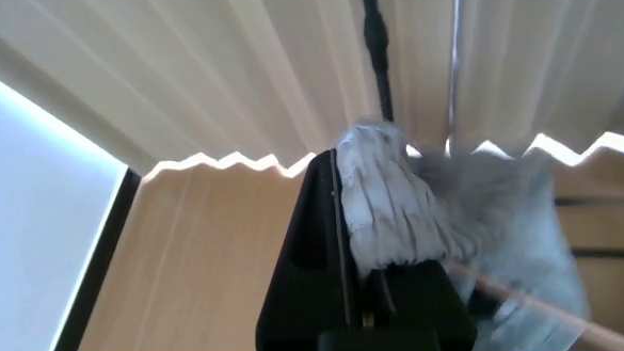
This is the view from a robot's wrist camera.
Q1. Estimate the real-world distance between pixel (113, 21) and pixel (559, 201).
A1. Approximately 134.8 cm.

Q2. Which is further into the scene, pixel (559, 201) or pixel (158, 248)?
A2. Pixel (158, 248).

Q3. Give the depth of pixel (113, 21) relative to the camera.
A3. Approximately 86.1 cm.

